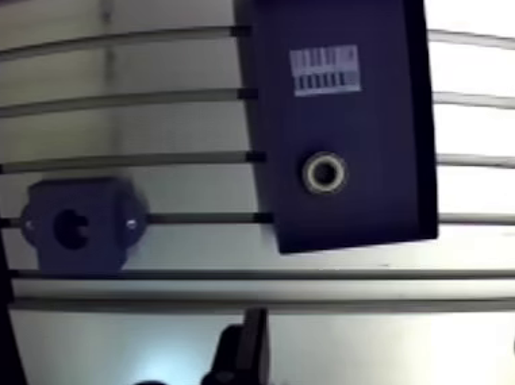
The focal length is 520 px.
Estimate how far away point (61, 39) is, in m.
0.363
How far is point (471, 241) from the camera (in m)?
0.429
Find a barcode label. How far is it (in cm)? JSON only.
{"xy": [326, 69], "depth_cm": 37.2}
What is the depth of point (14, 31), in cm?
35.8
